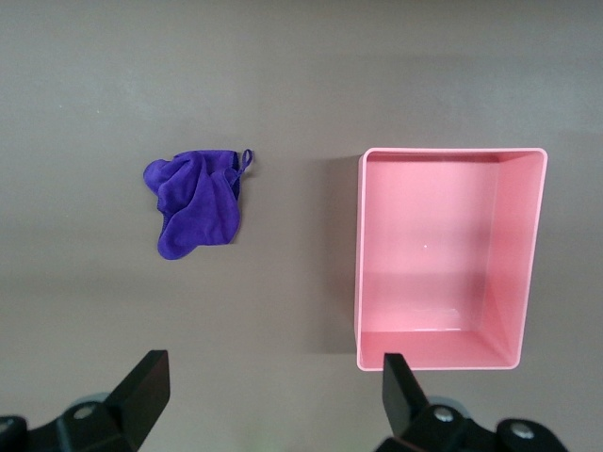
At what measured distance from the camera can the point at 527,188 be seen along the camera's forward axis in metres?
0.507

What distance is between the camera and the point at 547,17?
0.526 m

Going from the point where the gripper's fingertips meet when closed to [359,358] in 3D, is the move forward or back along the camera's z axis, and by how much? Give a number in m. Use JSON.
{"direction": "forward", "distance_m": 0.378}

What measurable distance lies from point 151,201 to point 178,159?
3.66 inches

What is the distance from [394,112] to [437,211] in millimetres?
171

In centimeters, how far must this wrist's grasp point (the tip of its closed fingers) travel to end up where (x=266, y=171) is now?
43.8

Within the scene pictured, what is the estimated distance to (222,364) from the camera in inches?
25.34

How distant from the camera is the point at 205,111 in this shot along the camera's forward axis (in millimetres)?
553

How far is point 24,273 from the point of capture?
0.606 m

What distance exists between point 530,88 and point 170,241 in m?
0.605

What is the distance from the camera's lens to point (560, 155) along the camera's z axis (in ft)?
1.862

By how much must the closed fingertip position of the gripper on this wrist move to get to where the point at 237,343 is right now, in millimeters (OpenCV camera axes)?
(-104, 142, 471)

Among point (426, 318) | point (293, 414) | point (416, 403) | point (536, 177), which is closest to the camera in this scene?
point (416, 403)

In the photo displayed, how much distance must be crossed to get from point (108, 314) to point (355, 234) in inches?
17.43

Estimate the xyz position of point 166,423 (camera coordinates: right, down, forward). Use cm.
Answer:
(-25.5, 36.3, 66.9)

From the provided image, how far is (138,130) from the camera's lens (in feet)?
1.832

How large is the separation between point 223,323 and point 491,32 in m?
0.620

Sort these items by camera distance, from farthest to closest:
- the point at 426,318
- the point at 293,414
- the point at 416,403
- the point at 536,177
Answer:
the point at 293,414 → the point at 426,318 → the point at 536,177 → the point at 416,403

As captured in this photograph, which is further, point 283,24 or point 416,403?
point 283,24

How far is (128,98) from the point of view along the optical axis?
1.798ft

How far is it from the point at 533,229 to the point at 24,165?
30.13 inches

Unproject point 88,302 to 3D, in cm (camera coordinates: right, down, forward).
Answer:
(-36.9, 12.9, 61.8)

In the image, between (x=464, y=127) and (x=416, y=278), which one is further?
(x=416, y=278)

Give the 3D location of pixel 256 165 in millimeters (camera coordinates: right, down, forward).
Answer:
(-74, -97, 571)

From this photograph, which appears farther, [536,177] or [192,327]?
[192,327]

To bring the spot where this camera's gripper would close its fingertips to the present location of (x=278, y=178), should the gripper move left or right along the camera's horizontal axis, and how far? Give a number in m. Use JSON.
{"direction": "left", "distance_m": 0.029}

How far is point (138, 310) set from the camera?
621 millimetres
